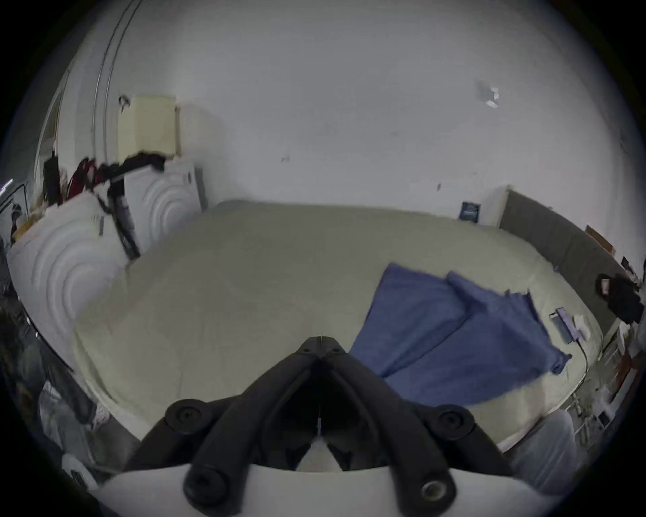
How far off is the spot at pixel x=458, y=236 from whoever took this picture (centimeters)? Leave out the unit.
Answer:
78.6
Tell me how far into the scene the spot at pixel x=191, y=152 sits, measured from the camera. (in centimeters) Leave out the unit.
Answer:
99.3
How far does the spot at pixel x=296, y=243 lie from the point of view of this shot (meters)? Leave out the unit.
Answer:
0.627
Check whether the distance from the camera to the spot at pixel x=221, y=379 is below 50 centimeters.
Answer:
yes
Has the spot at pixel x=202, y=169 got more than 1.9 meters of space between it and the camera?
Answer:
no
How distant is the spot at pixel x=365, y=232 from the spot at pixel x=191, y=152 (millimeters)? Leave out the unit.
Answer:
1298
